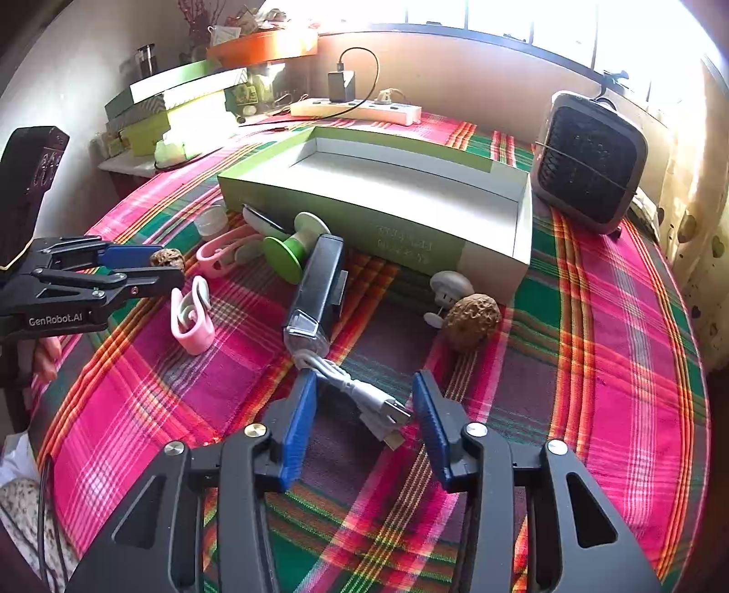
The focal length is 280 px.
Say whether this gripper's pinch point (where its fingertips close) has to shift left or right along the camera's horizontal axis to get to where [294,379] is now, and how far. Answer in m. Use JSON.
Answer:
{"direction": "left", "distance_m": 0.034}

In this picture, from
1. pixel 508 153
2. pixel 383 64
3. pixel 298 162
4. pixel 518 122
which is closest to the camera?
pixel 298 162

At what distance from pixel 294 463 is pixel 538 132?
66.3 cm

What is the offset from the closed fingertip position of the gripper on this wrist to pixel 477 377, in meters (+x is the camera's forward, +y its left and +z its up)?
(0.000, -0.057, 0.001)

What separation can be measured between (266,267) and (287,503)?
14.3 cm

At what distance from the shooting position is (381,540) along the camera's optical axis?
0.08m

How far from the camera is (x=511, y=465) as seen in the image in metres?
0.06

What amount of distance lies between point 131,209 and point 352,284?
0.33 meters

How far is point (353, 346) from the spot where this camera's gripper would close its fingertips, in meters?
0.02

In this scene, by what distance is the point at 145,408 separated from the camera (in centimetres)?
11.3

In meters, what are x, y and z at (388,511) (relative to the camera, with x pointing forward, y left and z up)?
(0.091, -0.011, -0.083)

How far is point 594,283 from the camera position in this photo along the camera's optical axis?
0.17 metres

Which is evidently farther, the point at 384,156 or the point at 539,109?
the point at 539,109

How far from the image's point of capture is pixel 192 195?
0.845 ft

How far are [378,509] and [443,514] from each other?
27 mm

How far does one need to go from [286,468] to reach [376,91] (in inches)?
28.88

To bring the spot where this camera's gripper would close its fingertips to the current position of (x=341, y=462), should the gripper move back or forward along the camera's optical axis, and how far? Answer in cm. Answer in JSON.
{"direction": "back", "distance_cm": 2.4}

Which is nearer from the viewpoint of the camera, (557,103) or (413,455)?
(413,455)

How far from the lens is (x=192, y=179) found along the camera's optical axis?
28.9 cm

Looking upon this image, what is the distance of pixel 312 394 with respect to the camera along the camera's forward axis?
105 mm

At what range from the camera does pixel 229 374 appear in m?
0.13

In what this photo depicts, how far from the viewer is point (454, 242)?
5.65 inches

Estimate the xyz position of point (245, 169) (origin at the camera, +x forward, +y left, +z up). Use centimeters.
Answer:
(21.9, 10.6, 12.4)

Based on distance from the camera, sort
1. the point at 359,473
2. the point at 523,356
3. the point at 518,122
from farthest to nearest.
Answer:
1. the point at 518,122
2. the point at 523,356
3. the point at 359,473

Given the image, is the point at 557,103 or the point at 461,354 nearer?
the point at 461,354

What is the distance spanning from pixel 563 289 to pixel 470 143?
30.9cm

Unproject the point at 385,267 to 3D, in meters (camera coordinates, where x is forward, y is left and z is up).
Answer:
(0.176, -0.015, 0.025)
